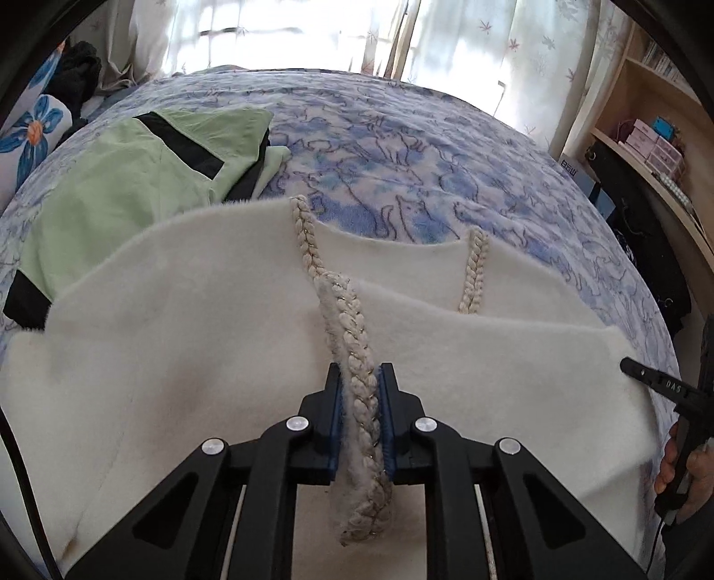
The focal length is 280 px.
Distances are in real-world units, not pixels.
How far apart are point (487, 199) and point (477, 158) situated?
0.454 ft

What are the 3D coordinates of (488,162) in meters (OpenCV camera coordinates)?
(0.254, -0.268, 0.429)

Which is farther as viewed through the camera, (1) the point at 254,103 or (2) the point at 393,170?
(1) the point at 254,103

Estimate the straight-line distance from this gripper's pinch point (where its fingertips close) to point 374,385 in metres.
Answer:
0.018

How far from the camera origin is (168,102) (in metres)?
0.378

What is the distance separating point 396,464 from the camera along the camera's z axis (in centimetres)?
6.9

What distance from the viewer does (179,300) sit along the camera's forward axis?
0.145m

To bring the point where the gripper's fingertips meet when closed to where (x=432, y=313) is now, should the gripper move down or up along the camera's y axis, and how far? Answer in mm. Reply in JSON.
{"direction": "up", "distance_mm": 27}

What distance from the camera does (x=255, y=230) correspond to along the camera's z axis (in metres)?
0.185

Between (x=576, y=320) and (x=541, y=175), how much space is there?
44.3 cm

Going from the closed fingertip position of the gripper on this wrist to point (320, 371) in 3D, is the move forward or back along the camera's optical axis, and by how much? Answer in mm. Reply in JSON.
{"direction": "forward", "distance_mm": 30}

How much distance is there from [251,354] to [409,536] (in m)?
0.146

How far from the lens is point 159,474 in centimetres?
9.7

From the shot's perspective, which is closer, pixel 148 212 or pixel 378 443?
pixel 378 443

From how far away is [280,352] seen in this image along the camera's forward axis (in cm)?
16.2

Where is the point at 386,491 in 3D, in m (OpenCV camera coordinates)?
(0.014, 0.083, 0.100)

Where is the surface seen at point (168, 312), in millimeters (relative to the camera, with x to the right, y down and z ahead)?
(-115, 6, 140)

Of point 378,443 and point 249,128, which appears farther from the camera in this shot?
point 249,128

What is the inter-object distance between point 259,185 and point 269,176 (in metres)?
0.024

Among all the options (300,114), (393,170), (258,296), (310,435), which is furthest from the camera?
(300,114)

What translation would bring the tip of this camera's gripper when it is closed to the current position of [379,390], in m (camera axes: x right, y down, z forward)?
(0.010, 0.001, -0.024)

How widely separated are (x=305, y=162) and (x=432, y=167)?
0.188 metres

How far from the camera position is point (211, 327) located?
0.149 meters

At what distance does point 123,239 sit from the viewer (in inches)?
6.62

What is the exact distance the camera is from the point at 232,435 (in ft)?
0.411

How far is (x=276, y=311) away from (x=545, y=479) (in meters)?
0.170

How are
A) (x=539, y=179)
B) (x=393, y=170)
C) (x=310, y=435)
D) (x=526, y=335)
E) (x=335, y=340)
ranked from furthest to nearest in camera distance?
(x=539, y=179) > (x=393, y=170) > (x=526, y=335) > (x=335, y=340) > (x=310, y=435)
